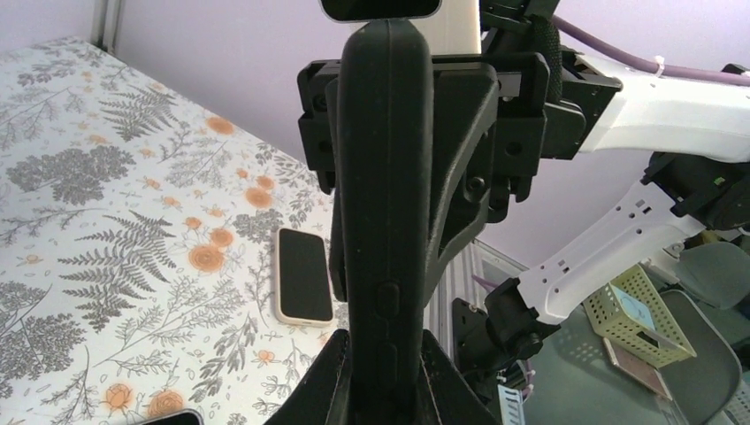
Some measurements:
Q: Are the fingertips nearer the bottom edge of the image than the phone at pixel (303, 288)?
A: yes
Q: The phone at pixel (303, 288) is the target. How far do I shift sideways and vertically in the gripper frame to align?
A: left 101 millimeters, then down 228 millimeters
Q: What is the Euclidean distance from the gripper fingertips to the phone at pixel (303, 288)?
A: roughly 417 millimeters
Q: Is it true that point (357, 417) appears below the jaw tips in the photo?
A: yes
